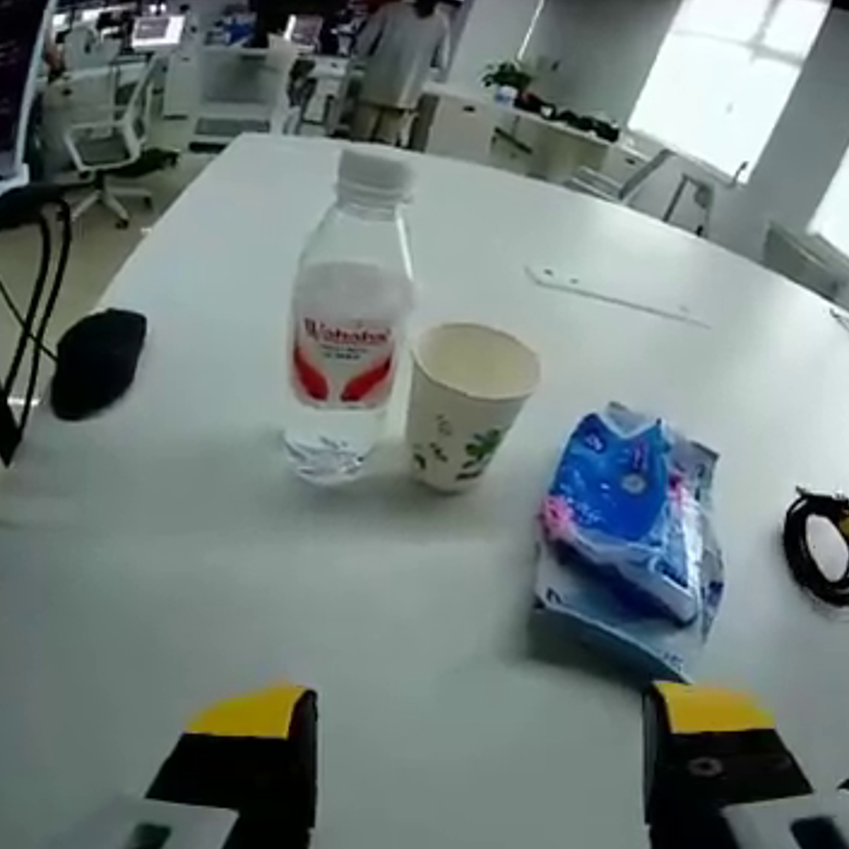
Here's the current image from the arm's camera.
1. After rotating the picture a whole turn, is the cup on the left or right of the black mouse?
Right
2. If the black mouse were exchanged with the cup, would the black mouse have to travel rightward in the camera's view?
Yes
